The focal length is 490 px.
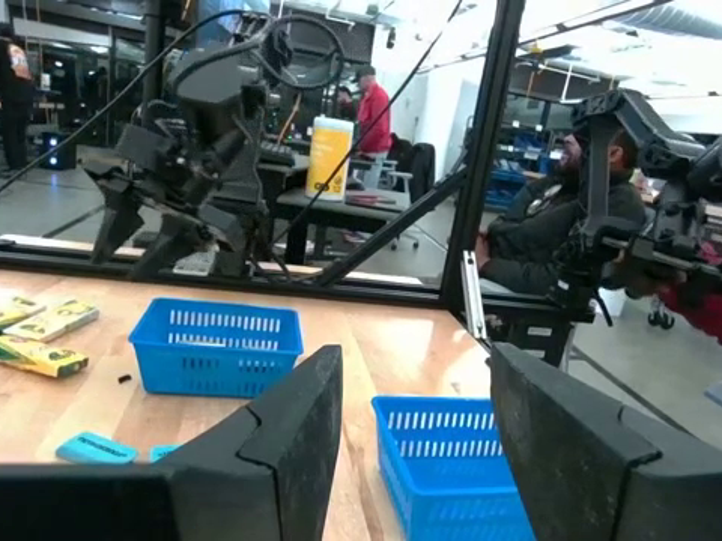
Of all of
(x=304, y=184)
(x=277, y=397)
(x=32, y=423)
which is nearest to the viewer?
(x=277, y=397)

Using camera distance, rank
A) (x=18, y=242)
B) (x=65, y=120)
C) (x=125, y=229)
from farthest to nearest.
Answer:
(x=65, y=120)
(x=18, y=242)
(x=125, y=229)

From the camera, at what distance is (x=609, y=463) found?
0.061 meters

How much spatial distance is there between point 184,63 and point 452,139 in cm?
358.3

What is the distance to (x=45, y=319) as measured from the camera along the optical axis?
0.521 metres

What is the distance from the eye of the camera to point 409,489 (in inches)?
11.46

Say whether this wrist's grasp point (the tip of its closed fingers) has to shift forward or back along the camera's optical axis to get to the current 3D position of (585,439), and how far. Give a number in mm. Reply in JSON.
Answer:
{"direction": "back", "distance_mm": 43}

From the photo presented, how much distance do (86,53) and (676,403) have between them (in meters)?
4.914

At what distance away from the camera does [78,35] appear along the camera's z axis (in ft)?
13.328

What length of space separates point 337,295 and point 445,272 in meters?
0.186

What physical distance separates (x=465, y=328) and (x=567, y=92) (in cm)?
405.4

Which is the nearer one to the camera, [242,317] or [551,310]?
[242,317]

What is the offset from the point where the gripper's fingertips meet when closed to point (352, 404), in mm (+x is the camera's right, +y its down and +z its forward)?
(-20, 113, 371)

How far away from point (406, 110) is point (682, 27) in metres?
1.949

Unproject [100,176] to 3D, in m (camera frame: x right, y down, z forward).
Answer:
(-0.260, -0.094, 0.487)

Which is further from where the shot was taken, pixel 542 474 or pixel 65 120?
pixel 65 120

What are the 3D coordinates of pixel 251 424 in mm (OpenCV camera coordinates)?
(-15, 22, 68)

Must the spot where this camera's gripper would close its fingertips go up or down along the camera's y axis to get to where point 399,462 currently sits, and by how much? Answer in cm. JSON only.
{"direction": "down", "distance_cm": 10.4}

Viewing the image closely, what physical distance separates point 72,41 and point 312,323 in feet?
15.008

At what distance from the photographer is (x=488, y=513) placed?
30.1 cm

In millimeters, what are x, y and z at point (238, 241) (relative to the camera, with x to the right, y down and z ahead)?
(-122, -29, 490)

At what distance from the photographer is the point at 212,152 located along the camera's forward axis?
491 mm

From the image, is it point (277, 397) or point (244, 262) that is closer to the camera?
point (277, 397)

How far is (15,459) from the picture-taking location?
0.342 m

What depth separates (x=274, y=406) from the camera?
0.074 meters

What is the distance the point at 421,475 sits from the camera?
38.9 cm

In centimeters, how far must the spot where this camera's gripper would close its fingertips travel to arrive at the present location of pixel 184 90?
41.5
